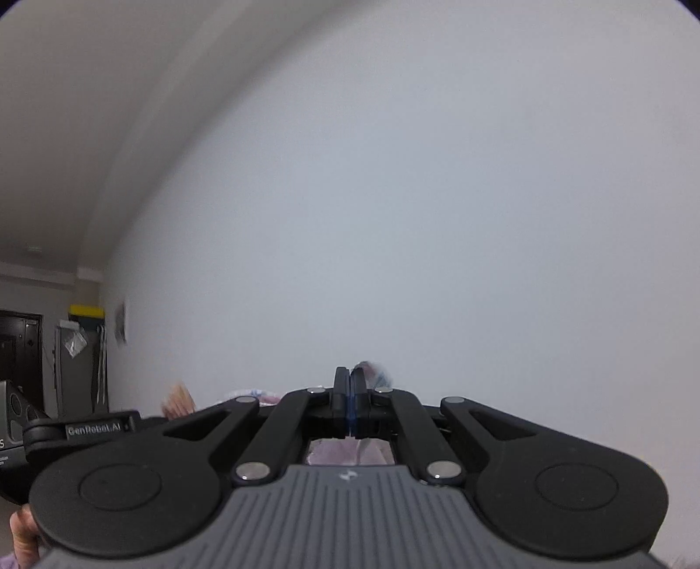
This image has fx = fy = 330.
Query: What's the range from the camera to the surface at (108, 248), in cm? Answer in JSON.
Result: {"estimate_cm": 250.9}
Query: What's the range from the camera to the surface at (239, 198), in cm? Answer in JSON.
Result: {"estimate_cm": 107.3}
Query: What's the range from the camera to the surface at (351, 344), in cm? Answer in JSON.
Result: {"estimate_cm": 72.0}
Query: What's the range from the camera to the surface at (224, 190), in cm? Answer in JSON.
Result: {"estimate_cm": 116.1}
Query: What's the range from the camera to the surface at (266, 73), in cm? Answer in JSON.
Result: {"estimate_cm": 110.2}
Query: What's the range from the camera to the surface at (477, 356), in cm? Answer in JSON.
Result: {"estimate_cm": 55.1}
